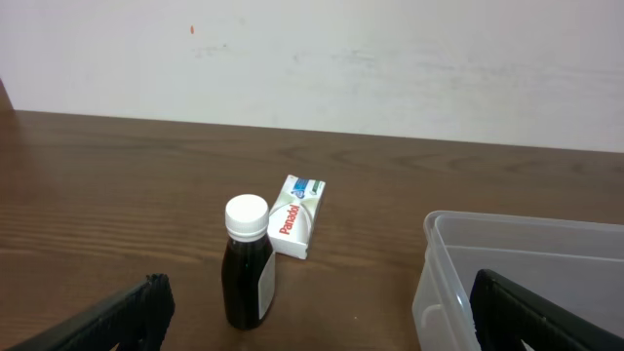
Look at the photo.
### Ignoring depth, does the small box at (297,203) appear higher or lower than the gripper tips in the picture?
The small box at (297,203) is higher in the picture.

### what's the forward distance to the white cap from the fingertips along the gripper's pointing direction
Looks like 12 centimetres.

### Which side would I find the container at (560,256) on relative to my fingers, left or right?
Right!

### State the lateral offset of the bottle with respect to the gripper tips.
For the bottle: 5 centimetres to the left.

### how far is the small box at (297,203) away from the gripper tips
Roughly 27 centimetres.

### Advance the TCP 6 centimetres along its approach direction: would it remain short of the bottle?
Yes.

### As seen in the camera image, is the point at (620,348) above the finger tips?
No.

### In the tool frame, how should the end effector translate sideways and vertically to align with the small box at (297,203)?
To center the small box at (297,203) on the tool axis, the gripper moves 2 centimetres to the left and 12 centimetres down.

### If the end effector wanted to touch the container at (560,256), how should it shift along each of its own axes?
The fingertips will meet the container at (560,256) after a gripper-frame move of 21 centimetres to the right, 11 centimetres down and 14 centimetres forward.

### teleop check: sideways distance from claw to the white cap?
Roughly 5 centimetres to the left for the white cap.

